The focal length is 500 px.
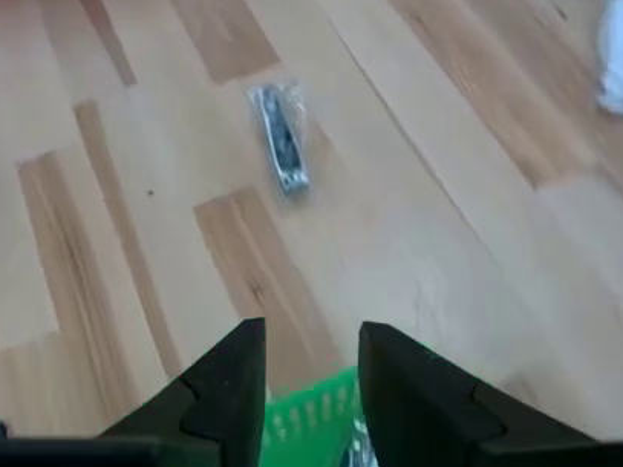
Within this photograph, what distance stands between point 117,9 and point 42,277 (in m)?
0.200

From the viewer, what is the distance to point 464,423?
2.49 inches

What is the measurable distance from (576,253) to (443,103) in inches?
4.49

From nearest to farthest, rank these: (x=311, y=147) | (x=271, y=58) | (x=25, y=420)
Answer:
(x=25, y=420), (x=311, y=147), (x=271, y=58)

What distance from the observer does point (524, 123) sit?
30.7 centimetres

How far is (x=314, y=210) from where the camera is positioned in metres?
0.278

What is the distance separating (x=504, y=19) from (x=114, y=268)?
0.294m

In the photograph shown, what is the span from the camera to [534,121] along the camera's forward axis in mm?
307

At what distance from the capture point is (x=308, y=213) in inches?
10.91

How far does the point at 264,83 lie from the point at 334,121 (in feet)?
0.173

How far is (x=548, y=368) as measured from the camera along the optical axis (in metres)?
0.246

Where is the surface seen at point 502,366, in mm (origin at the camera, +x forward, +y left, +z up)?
(245, -91, -64)

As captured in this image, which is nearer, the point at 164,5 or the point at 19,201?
the point at 19,201

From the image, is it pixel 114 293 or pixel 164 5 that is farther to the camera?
pixel 164 5

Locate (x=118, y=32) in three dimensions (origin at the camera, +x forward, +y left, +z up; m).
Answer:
(0.331, 0.132, 0.137)

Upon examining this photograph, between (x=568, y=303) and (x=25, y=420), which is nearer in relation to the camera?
(x=25, y=420)

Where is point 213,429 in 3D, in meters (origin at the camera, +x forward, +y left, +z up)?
(0.059, 0.012, -0.024)

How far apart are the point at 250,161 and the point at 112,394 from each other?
0.484 ft

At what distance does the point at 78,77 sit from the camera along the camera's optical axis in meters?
0.315

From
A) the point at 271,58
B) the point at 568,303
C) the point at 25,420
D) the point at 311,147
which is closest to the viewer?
the point at 25,420

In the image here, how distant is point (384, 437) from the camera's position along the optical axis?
88mm

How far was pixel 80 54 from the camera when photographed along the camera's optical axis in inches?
12.71

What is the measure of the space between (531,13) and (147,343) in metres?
0.320
